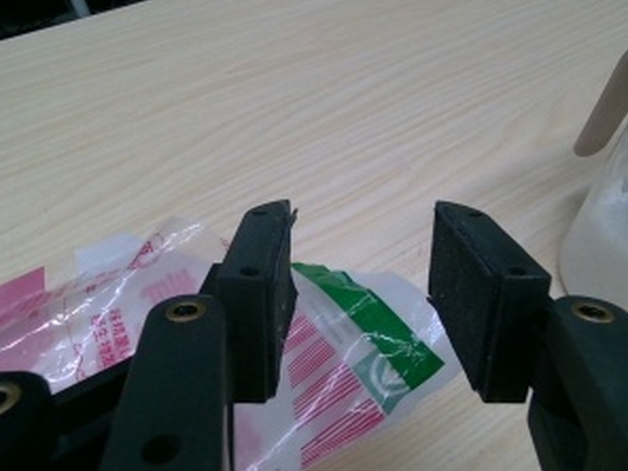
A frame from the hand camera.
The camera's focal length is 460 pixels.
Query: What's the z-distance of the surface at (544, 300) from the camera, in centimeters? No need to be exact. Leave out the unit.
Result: 8
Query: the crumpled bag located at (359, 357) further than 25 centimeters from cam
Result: No.
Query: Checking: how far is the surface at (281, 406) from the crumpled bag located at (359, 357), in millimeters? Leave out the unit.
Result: 27
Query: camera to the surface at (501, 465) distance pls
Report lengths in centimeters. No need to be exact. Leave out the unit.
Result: 16
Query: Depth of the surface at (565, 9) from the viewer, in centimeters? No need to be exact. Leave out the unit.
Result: 39
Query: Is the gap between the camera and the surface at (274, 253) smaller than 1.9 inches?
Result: No.
